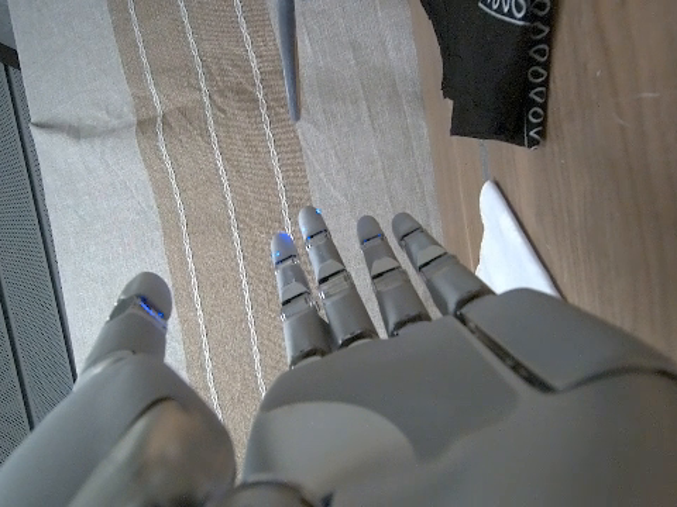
[request] distance camera pixel (x=54, y=190)
[reply] From the lens, pixel (x=54, y=190) is about 625mm away.
[request] Distance from pixel (x=181, y=123) to pixel (x=116, y=110)?
[reply] Measured in 3D, the distance from pixel (x=116, y=110) to pixel (x=181, y=123) is 149mm.
[request] Estimate depth: pixel (x=203, y=349).
[reply] Looking through the camera, pixel (x=203, y=349) is about 581mm away.
[request] how far away is pixel (x=140, y=189) from the camera in this shot
[reply] The depth at pixel (x=140, y=189) is 596mm.
[request] What's the camera's distance to pixel (x=116, y=110)?
[reply] Pixel (x=116, y=110) is at a depth of 602mm.
